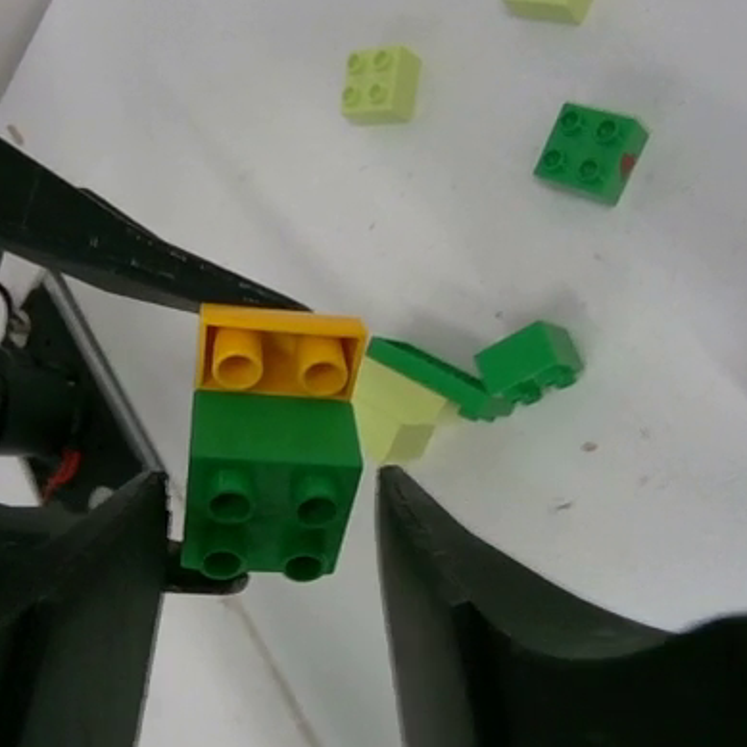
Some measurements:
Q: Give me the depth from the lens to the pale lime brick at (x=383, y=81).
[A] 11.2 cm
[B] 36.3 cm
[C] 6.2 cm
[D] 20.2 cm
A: [B] 36.3 cm
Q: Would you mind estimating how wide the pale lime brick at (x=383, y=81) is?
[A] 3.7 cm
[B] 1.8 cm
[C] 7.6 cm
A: [A] 3.7 cm
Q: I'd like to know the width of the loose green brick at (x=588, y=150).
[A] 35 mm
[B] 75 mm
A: [A] 35 mm
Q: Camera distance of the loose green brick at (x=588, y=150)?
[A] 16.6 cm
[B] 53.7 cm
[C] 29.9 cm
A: [C] 29.9 cm
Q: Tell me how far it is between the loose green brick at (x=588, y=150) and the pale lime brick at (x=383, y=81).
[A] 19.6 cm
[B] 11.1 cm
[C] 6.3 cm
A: [B] 11.1 cm
